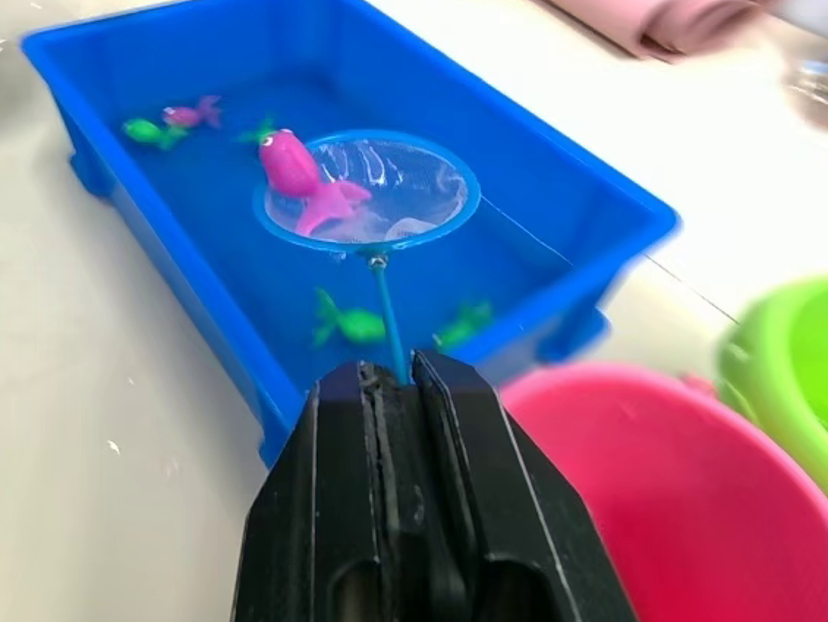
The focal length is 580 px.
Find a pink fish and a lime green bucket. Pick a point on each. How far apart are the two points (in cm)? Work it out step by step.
Pink fish: at (185, 118), depth ~ 36.4 cm
Lime green bucket: at (774, 355), depth ~ 18.8 cm
Offset in the image plane ~ 28.5 cm
Depth offset = 36.4 - 18.8 = 17.6 cm
Straight-line distance = sqrt(offset in the image plane**2 + depth offset**2) = sqrt(28.5**2 + 17.6**2) = 33.5 cm
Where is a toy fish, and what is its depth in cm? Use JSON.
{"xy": [361, 326], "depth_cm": 26.8}
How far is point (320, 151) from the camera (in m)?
0.216
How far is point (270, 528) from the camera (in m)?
0.061
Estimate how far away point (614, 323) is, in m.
0.294
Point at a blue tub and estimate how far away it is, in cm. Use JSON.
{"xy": [575, 248], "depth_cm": 29.3}
